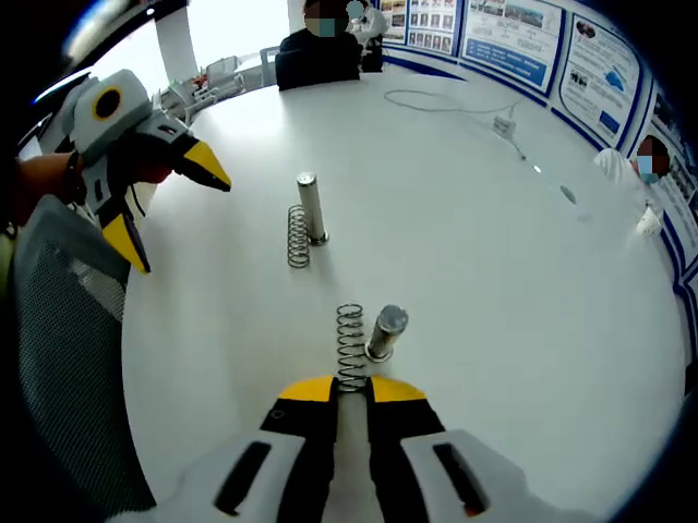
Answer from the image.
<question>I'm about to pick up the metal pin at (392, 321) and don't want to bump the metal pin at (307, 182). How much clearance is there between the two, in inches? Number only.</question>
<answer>3.3</answer>
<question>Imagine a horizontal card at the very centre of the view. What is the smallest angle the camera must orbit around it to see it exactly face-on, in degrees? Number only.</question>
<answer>33</answer>
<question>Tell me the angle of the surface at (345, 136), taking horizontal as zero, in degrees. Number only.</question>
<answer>0</answer>
